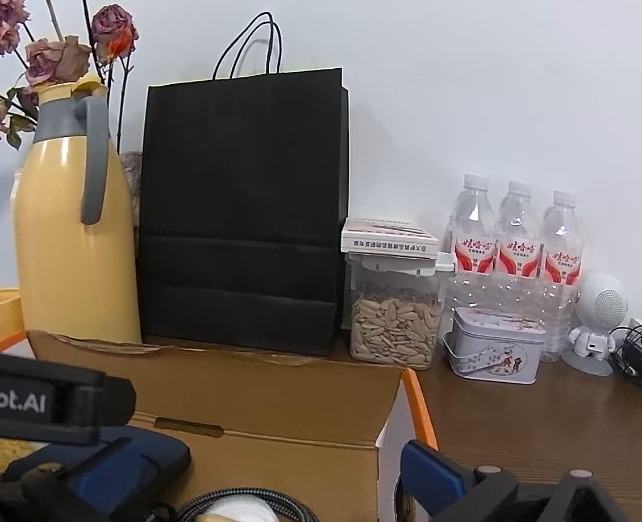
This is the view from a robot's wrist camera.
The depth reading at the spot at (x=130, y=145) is 60.0 centimeters.
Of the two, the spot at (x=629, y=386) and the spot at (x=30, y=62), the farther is the spot at (x=629, y=386).
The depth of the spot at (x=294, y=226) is 47.0 centimeters.
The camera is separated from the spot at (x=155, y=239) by 50.2 centimeters.
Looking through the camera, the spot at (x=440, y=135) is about 53.8 centimeters away.
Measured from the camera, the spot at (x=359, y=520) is 21.7 centimeters away.
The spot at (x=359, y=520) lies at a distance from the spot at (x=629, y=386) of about 45.4 centimeters.
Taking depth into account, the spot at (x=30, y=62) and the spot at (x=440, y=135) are 52.0 centimeters apart.
